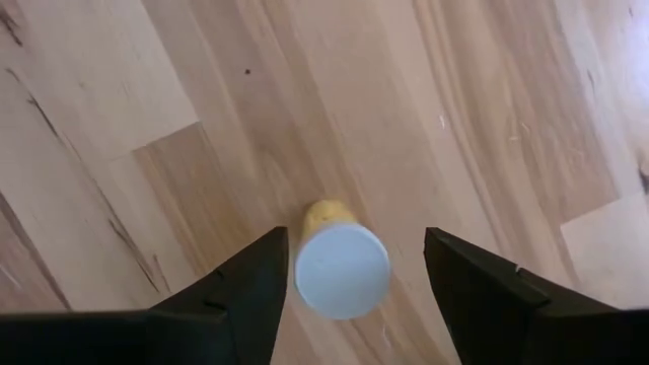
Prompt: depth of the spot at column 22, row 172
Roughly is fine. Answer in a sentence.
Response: Relative to the camera, the spot at column 22, row 172 sits at a depth of 14 centimeters.

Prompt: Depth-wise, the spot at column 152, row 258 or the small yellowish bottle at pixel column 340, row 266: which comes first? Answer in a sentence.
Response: From the camera's viewpoint, the closer of the spot at column 152, row 258 and the small yellowish bottle at pixel column 340, row 266 is the small yellowish bottle at pixel column 340, row 266.

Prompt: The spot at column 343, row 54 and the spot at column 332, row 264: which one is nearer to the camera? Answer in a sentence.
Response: In the comparison between the spot at column 343, row 54 and the spot at column 332, row 264, the closer to the camera is the spot at column 332, row 264.

